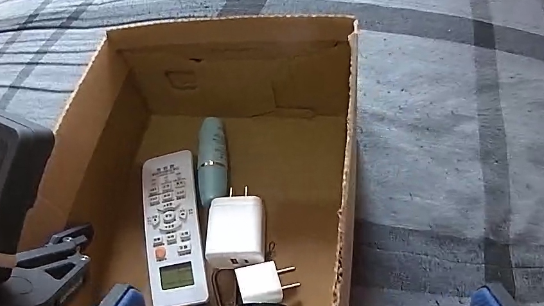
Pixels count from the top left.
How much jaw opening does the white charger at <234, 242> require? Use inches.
1.7 in

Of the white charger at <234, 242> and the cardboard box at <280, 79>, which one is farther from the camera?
the cardboard box

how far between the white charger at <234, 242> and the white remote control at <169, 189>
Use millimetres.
80 mm

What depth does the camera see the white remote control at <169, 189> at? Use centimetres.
31.7 cm

